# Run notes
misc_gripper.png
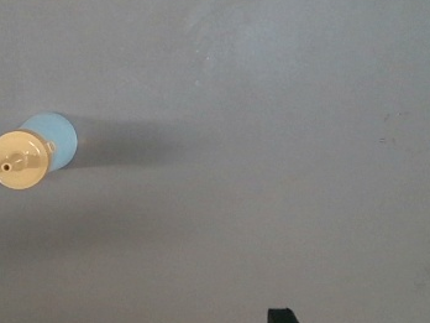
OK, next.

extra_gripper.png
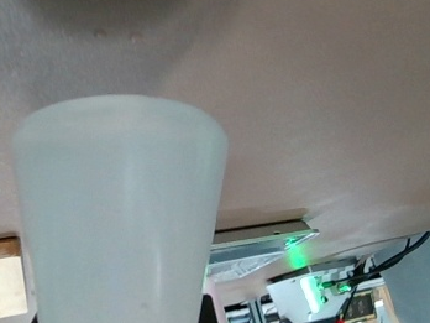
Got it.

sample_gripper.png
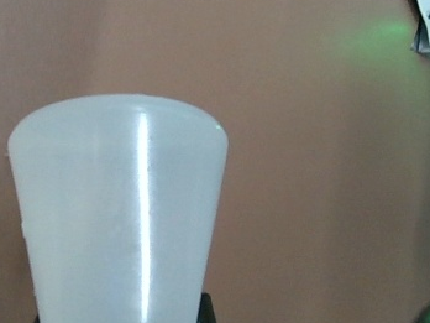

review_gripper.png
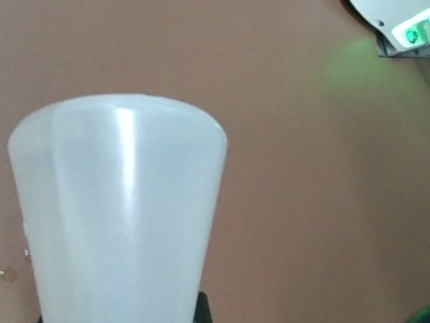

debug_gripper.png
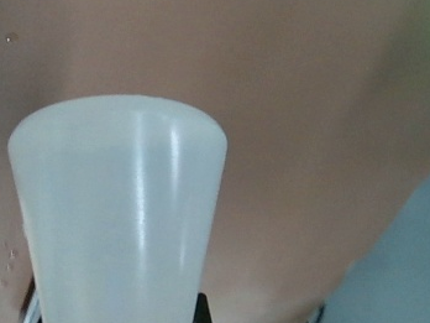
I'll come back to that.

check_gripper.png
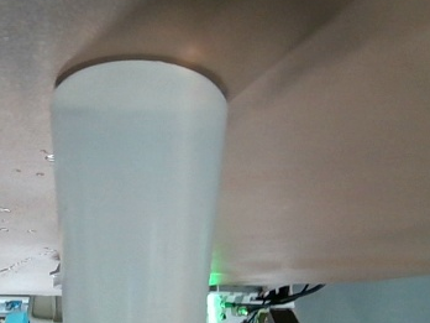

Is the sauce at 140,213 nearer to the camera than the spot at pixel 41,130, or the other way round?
Pretty sure it's the sauce at 140,213.
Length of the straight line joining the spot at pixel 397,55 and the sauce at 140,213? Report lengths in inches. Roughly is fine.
~4 in
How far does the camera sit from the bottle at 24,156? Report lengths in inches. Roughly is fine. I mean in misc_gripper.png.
Approximately 16 in.
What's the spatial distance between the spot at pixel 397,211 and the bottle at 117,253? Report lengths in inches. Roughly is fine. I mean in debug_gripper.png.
Roughly 35 in.
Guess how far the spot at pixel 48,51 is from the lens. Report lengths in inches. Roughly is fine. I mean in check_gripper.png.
About 6 in from the camera.
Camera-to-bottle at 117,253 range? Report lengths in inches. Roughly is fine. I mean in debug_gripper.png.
Somewhere near 5 in.
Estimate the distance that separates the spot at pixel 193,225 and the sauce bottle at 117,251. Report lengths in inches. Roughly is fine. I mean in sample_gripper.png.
Best guess: 1 in.
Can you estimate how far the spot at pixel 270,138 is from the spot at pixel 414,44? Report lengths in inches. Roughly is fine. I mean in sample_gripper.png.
They're about 10 in apart.
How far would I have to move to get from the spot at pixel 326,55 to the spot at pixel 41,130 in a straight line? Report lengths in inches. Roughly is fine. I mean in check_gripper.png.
I get 5 in.
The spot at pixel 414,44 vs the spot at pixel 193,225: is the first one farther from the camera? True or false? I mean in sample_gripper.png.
True.
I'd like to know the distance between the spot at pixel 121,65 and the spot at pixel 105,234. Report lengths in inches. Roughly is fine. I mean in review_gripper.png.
Close to 12 in.
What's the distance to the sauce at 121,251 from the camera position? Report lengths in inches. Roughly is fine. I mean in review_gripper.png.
About 5 in from the camera.
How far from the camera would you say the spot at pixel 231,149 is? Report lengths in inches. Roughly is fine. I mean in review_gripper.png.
Its depth is about 17 in.
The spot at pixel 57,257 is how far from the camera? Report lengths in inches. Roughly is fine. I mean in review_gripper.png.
Maybe 5 in.
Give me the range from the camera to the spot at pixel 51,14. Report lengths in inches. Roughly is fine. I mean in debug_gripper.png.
Approximately 13 in.
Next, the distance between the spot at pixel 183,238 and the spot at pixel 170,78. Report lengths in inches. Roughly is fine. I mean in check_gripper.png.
approx 2 in
